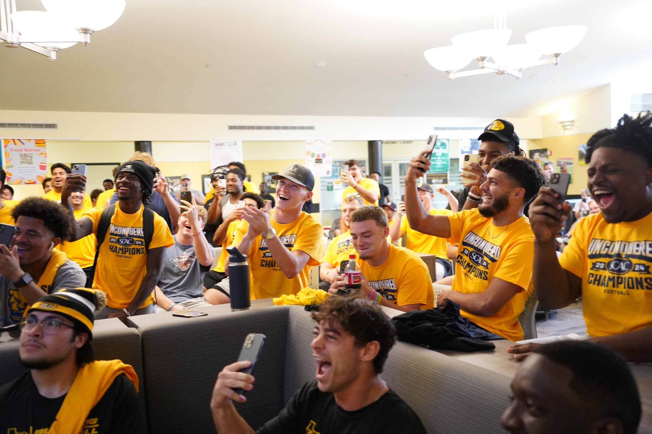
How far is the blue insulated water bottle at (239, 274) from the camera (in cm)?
242.2
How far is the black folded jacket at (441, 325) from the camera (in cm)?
179.2
